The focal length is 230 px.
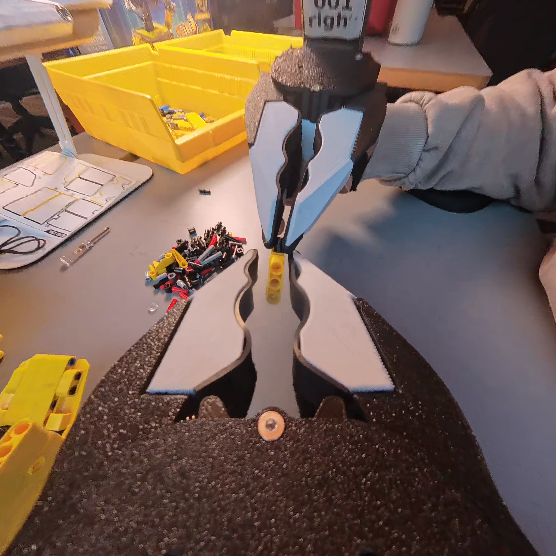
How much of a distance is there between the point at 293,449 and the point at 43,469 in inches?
5.43

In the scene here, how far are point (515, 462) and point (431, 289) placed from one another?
0.135 metres

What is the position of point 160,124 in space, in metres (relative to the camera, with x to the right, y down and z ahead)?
(-0.149, -0.195, 0.296)

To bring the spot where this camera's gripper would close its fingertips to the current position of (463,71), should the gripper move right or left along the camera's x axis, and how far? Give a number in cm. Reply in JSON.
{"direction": "right", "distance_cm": 39.4}

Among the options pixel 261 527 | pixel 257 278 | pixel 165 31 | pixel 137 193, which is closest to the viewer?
pixel 261 527

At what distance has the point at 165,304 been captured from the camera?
221 millimetres

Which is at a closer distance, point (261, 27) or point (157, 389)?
point (157, 389)

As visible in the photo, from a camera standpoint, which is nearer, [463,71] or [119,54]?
[119,54]

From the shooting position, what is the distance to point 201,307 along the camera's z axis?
0.300 ft

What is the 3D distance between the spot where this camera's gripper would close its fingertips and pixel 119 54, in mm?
573

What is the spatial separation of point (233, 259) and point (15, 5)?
0.296m

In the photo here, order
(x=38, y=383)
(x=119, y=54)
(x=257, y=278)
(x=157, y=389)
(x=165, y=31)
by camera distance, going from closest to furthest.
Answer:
(x=157, y=389), (x=257, y=278), (x=38, y=383), (x=119, y=54), (x=165, y=31)

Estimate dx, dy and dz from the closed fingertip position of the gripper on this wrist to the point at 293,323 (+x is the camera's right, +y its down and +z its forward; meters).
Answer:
(0.014, 0.055, 0.056)

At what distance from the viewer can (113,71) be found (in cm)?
43.8

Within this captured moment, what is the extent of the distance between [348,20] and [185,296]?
0.786ft

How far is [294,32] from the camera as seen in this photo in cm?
81.6

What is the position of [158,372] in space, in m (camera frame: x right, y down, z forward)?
(-0.034, 0.027, 0.067)

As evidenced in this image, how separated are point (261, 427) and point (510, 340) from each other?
24.9 centimetres

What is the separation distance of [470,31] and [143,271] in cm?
150.0

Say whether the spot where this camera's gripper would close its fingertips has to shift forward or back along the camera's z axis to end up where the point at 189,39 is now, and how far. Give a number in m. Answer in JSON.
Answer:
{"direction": "forward", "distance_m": 0.357}

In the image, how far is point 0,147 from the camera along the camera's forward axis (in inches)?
73.15

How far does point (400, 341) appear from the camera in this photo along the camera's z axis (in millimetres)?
78

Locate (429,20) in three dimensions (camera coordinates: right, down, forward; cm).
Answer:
(64.0, -109.1, 98.9)

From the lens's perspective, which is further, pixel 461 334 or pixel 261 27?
pixel 261 27

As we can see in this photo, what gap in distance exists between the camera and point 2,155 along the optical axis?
1780mm

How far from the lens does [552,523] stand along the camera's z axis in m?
0.132

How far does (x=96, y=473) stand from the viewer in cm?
4.8
